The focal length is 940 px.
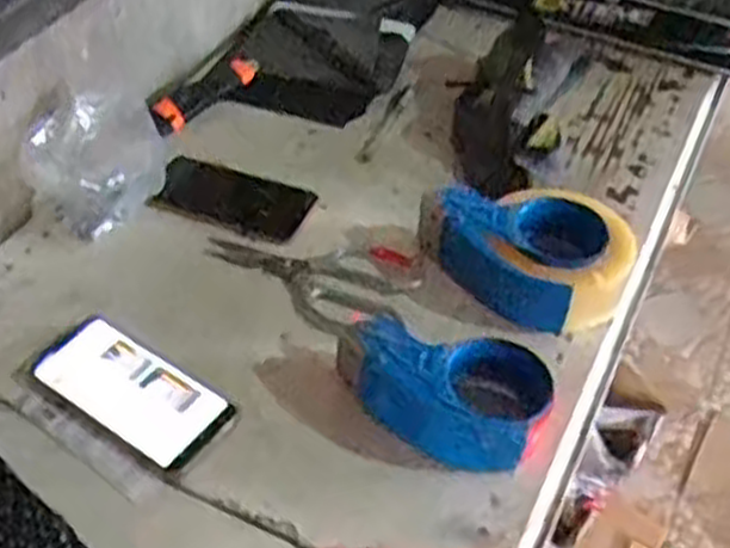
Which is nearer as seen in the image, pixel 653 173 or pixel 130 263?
pixel 130 263

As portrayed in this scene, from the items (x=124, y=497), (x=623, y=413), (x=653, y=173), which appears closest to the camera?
(x=124, y=497)

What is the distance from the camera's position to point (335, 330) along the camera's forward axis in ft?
2.557

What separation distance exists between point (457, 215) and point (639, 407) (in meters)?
0.727

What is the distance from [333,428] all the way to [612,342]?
25.4 centimetres

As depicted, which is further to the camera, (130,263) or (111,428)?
(130,263)

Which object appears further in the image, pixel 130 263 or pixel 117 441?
pixel 130 263

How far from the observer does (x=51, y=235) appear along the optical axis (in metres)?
0.863

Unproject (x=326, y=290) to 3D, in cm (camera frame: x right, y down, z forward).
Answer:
(-3.4, 1.4, 81.6)

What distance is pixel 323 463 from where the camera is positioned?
699 millimetres

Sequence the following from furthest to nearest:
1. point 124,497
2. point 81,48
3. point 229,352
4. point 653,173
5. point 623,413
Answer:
point 623,413 → point 653,173 → point 81,48 → point 229,352 → point 124,497

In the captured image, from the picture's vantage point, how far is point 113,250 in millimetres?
851

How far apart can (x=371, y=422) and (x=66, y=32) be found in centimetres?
45.8

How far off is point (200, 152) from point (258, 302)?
0.700 feet

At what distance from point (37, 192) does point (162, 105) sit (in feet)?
0.588

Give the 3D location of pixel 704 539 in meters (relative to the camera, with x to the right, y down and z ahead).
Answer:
(0.563, 0.439, 1.595)

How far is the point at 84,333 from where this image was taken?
2.489 feet

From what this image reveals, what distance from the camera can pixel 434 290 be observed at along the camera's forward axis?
0.829 metres

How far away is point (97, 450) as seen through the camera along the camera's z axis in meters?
0.693

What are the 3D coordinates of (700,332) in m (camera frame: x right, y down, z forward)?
(0.666, 0.116, 1.906)

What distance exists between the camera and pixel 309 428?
2.359ft

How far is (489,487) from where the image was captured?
0.677 meters

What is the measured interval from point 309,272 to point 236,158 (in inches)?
7.18
